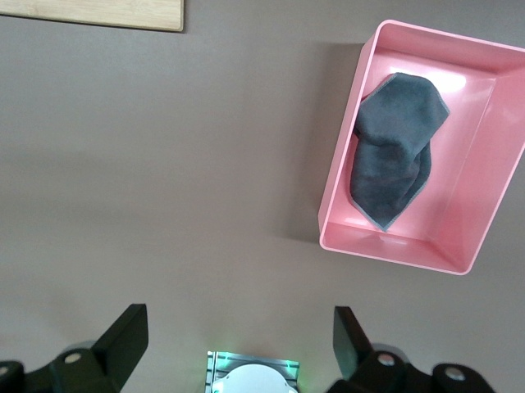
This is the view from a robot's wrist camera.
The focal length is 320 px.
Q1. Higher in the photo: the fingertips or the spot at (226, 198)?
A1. the spot at (226, 198)

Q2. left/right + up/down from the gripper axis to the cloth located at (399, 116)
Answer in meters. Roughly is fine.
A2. right by 0.23 m; up by 0.15 m

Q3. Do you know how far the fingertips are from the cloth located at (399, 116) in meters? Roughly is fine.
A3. roughly 0.44 m

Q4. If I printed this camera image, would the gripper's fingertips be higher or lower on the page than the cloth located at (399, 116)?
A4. lower

